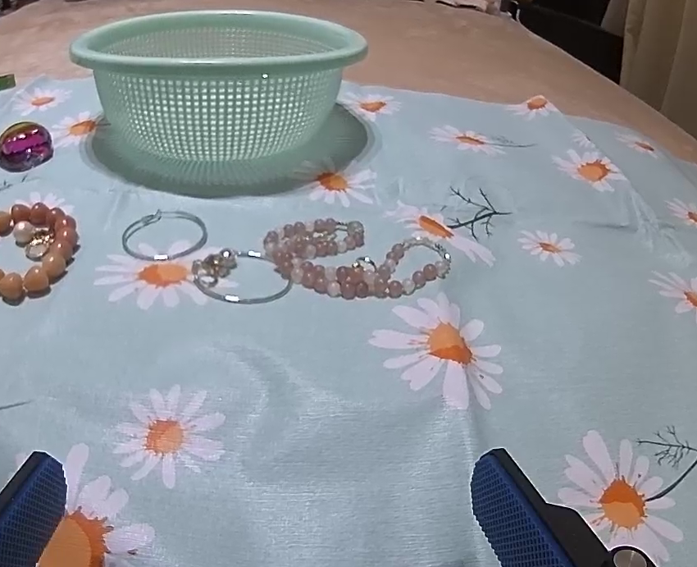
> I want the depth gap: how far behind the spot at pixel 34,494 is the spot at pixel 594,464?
Subtracting the depth of the spot at pixel 34,494 from that of the spot at pixel 594,464 gives 8.9 centimetres.
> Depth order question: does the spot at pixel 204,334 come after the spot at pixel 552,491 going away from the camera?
Yes.
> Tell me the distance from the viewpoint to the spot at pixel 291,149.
The depth of the spot at pixel 291,149 is 33.1 centimetres.
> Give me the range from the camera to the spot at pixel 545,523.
The range from the camera to the spot at pixel 545,523 is 8.2 centimetres.
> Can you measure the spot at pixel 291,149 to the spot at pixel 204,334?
The direct distance between the spot at pixel 291,149 and the spot at pixel 204,334 works out to 17.8 centimetres.
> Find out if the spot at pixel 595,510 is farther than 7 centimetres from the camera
Yes.
